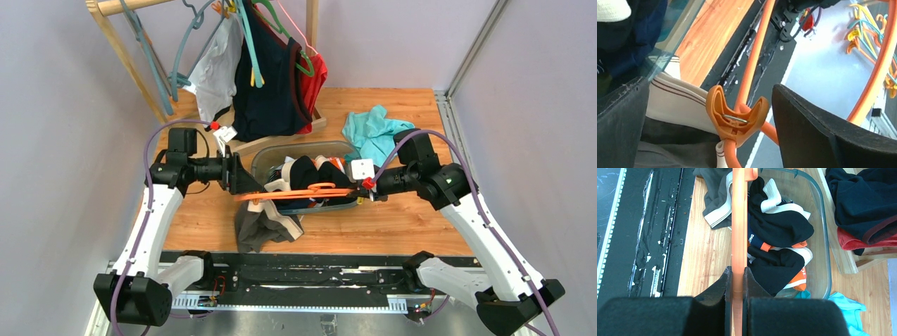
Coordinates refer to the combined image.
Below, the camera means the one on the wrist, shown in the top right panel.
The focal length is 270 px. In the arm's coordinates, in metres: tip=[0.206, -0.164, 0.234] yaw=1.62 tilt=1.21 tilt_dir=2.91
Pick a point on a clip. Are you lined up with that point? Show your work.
Clip: at (735, 118)
Where the gripper would land if it went straight down: (656, 92)
Offset right in the image ≈ 0.019 m
Offset up in the image ≈ -0.018 m
Image right, in the arm's axes = (cos(yaw), sin(yaw)) = (cos(1.62), sin(1.62)) = (-0.049, 0.999)
Image up, in the arm's axes = (-sin(yaw), cos(yaw)) = (-0.999, -0.049)
Move = offset right * image right + offset up * image up = 0.019 * (-0.049, 0.999) + (-0.018) * (-0.999, -0.049) = (0.017, 0.020) m
Goal = tip + move = (0.206, -0.164) + (0.017, 0.020) = (0.223, -0.144) m
Length of the move = sqrt(0.017^2 + 0.020^2) = 0.026 m
Lined up (within 0.02 m)? 0.026 >= 0.02, so no
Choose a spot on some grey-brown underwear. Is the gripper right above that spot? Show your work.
Grey-brown underwear: at (681, 104)
Where the gripper would land if it went straight down: (656, 92)
Offset right in the image ≈ 0.014 m
Offset up in the image ≈ -0.009 m
Image right, in the arm's axes = (cos(yaw), sin(yaw)) = (cos(1.62), sin(1.62)) = (-0.049, 0.999)
Image up, in the arm's axes = (-sin(yaw), cos(yaw)) = (-0.999, -0.049)
Move = offset right * image right + offset up * image up = 0.014 * (-0.049, 0.999) + (-0.009) * (-0.999, -0.049) = (0.008, 0.014) m
Goal = tip + move = (0.206, -0.164) + (0.008, 0.014) = (0.214, -0.150) m
Length of the move = sqrt(0.008^2 + 0.014^2) = 0.016 m
Lined up (within 0.02 m)? 0.016 < 0.02, so yes
